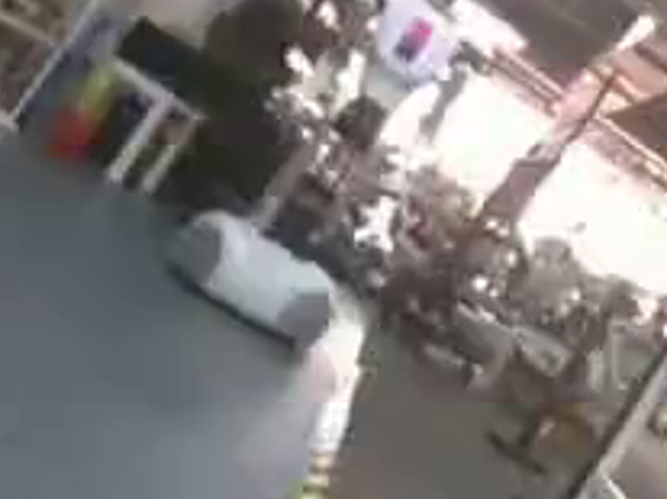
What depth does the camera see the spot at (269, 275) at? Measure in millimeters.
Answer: 3887 mm
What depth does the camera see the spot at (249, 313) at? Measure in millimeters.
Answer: 3900 mm
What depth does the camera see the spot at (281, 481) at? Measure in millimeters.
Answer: 2377 mm
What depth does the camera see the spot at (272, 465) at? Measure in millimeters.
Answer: 2442 mm
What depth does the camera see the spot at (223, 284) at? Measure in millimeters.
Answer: 3883 mm
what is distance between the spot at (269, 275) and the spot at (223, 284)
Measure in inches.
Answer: 6.0 in
